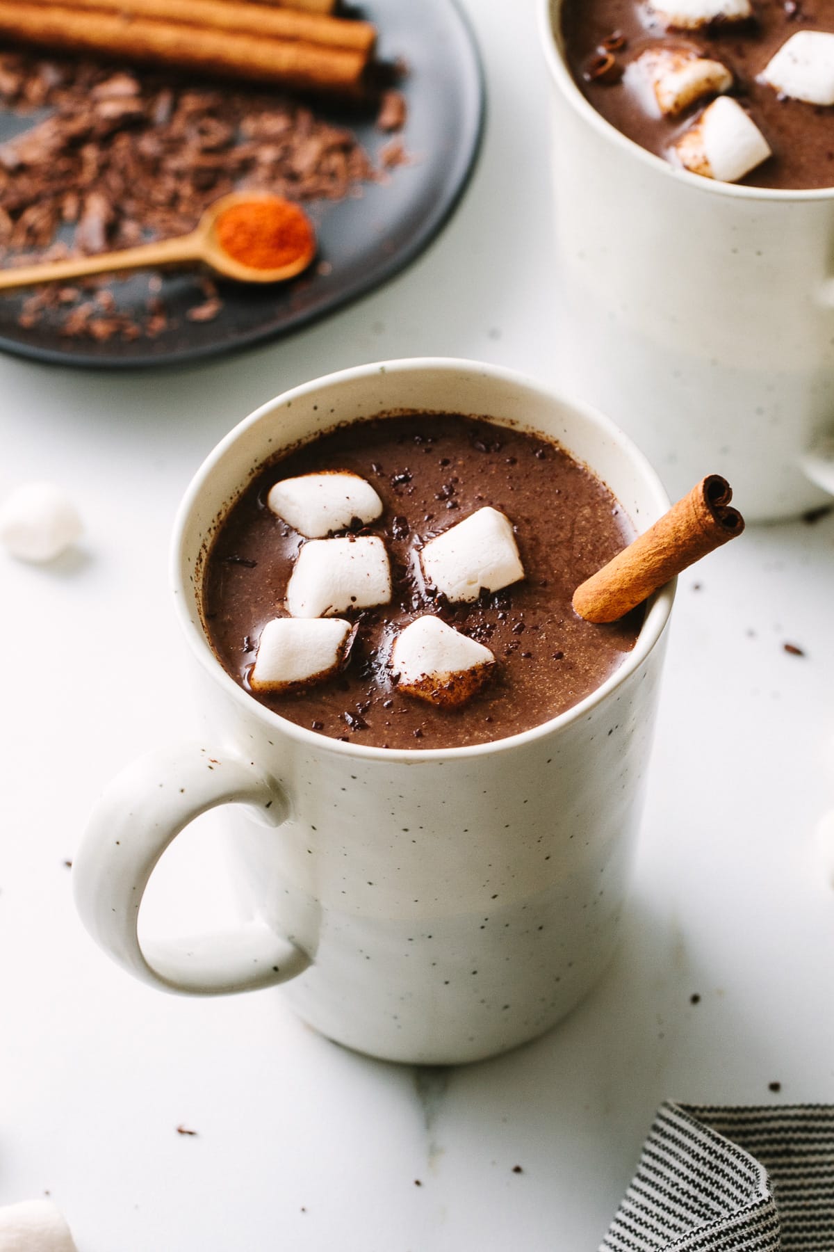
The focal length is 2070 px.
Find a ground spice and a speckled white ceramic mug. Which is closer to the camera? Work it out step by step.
Ground spice: at (265, 233), depth ~ 51.2 cm
Speckled white ceramic mug: at (378, 825), depth ~ 33.8 cm
Compare the depths: 33.8 < 51.2
Closer to the camera: speckled white ceramic mug
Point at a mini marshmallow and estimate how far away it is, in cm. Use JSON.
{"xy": [324, 502], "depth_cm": 37.4}
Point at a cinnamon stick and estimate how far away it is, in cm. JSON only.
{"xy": [661, 552], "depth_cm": 33.5}
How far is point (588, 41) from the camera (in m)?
0.448
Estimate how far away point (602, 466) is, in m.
0.375
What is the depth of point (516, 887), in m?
0.359
